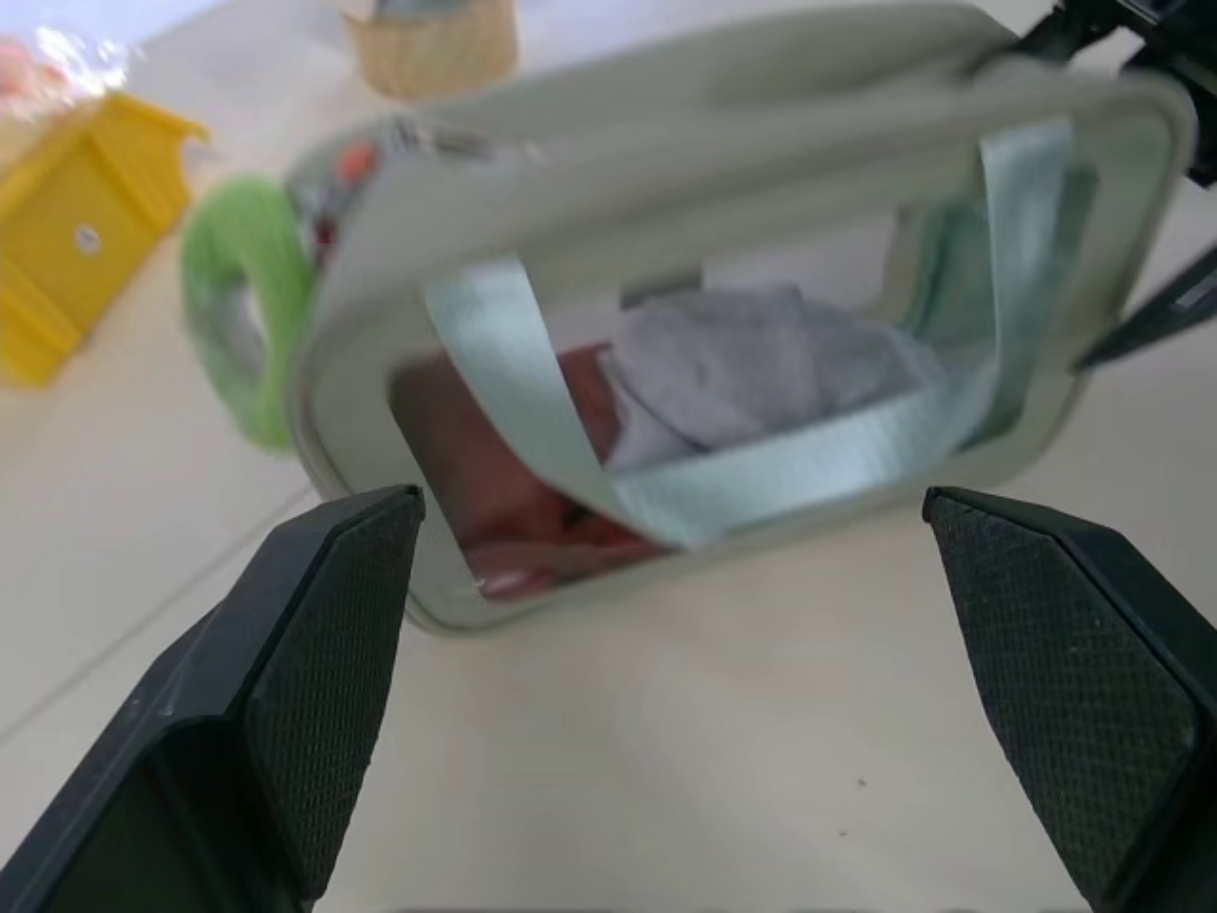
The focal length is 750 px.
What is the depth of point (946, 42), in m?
0.206
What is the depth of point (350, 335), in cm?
16.3
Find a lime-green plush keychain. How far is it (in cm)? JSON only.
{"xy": [238, 307], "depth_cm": 20.0}
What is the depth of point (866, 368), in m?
0.233
